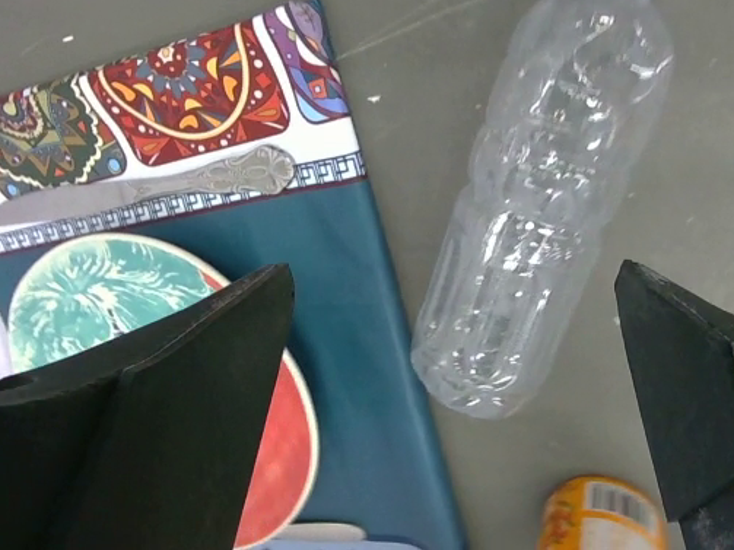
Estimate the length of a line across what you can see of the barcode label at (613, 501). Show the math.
Real size ≈ 3.4 cm
Opposite edges: (586, 492), (652, 515)
Apparent size = √((652 − 586)² + (515 − 492)²) = 70 px
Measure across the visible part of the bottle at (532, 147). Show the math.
Real size ≈ 6.5 cm
Opposite edges: (482, 129), (624, 182)
Apparent size = √((624 − 482)² + (182 − 129)²) = 152 px
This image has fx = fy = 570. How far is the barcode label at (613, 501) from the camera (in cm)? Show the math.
Depth = focal length × real size ÷ apparent size = 570 × 3.4 ÷ 70 = 27.7 cm
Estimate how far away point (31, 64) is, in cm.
32.9
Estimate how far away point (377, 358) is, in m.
0.314
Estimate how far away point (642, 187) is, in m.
0.256
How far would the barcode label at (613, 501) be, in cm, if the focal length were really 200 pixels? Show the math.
Depth = focal length × real size ÷ apparent size = 200 × 3.4 ÷ 70 = 9.7 cm
